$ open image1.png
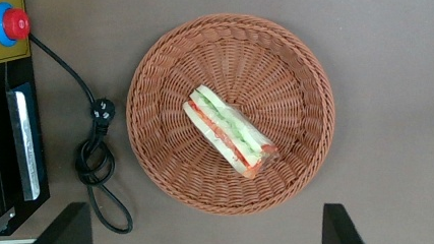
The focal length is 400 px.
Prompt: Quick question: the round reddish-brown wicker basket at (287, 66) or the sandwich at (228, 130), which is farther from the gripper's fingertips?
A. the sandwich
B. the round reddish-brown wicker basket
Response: B

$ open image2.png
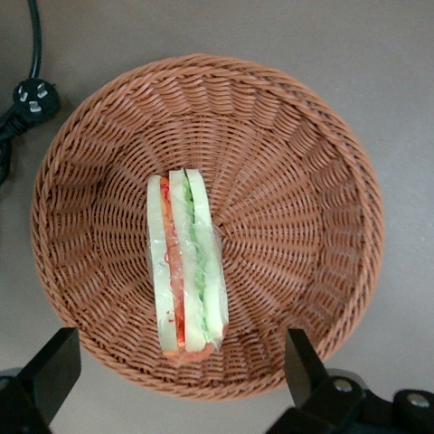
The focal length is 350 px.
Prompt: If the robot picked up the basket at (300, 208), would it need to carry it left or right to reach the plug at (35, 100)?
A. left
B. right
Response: A

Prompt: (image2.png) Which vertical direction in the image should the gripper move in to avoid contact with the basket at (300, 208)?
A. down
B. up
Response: A

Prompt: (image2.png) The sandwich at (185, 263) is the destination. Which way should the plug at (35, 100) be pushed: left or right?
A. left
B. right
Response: B

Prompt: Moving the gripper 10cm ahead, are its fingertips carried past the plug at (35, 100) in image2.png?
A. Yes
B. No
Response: B

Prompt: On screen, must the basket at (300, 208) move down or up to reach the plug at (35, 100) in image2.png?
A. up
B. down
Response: A

